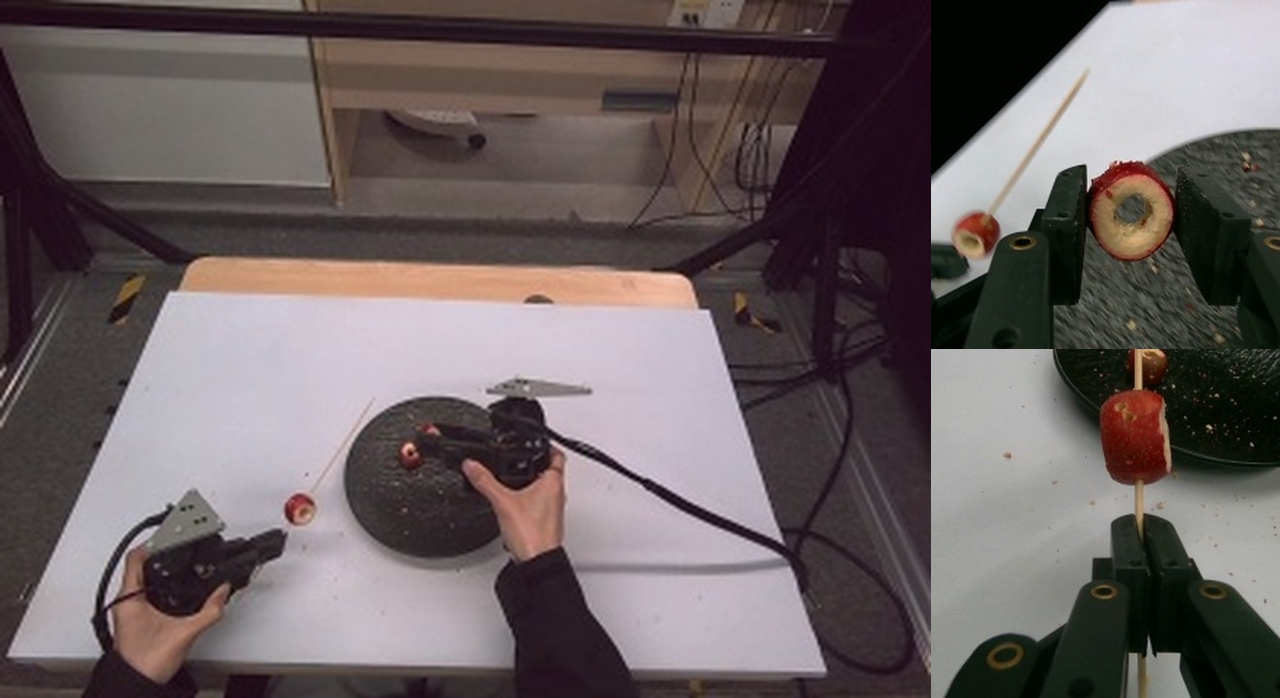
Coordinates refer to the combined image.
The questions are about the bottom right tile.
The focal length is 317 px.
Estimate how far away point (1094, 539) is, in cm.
15.4
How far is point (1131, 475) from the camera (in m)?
0.097
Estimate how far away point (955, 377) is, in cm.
21.4
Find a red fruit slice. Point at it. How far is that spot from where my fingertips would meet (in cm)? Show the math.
Where the fingertips would meet: at (1132, 544), depth ≈ 11.4 cm
Red fruit slice: at (1135, 437), depth ≈ 8.7 cm
Forward = object depth - fingertip depth = 8.7 - 11.4 = -2.7 cm
Right of the fingertips ≈ -0.1 cm
Down from the fingertips ≈ -3.1 cm
Distance = √(forward² + right² + down²) = √((-2.7)² + (-0.1)² + (-3.1)²) = 4.1 cm
